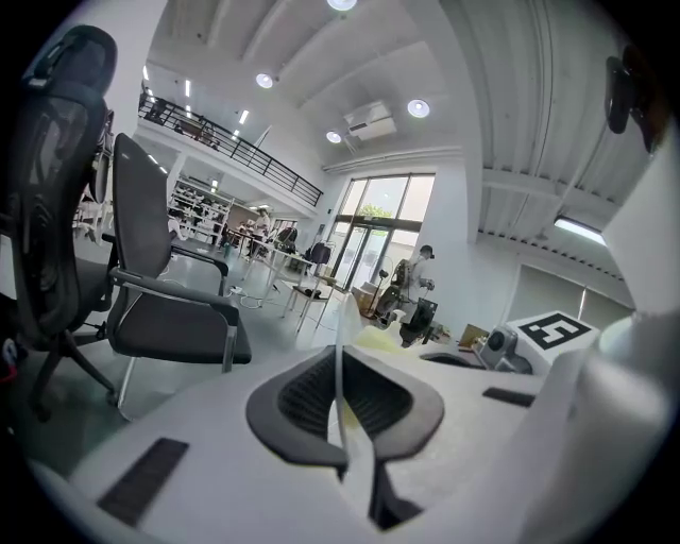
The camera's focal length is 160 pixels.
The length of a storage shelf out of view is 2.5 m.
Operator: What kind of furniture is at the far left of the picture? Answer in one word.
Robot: Chair
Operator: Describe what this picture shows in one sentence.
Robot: A fisheye view from a gripper shows a bright, high-ceilinged workspace with black office chairs, tables, a railed upper level and tall glass doors.
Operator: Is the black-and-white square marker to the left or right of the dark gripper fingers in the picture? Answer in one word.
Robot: Right
Operator: So how far away from us is pixel x=218, y=326 in this picture? Use m.
Robot: about 0.52 meters
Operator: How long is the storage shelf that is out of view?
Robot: The storage shelf is 2.5 m long.
